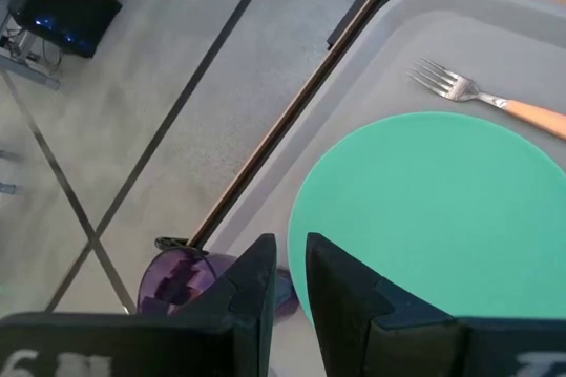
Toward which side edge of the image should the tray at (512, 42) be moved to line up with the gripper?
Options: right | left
left
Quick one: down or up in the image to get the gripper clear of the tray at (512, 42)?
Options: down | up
down
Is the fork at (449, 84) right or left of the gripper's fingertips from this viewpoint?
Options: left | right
right
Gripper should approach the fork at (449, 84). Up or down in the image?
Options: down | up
up
